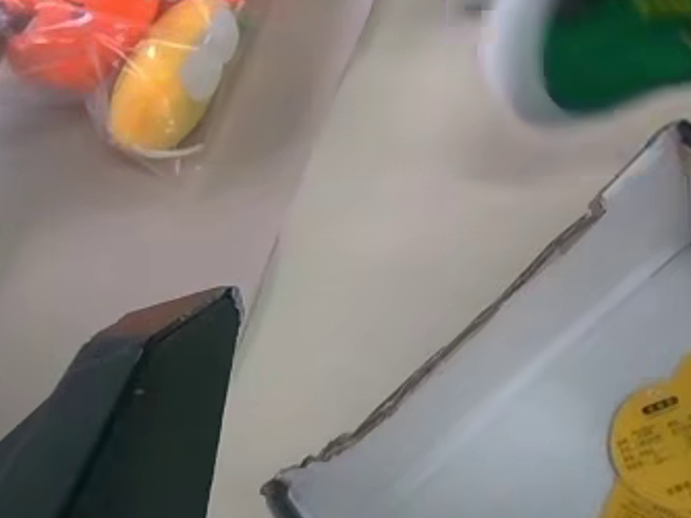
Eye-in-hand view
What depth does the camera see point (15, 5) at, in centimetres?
~40.8 centimetres
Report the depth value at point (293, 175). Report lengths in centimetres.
~38.2 centimetres
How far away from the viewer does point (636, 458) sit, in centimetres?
~25.2 centimetres
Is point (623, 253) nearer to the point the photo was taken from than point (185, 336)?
No
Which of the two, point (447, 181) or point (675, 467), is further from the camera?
Point (447, 181)
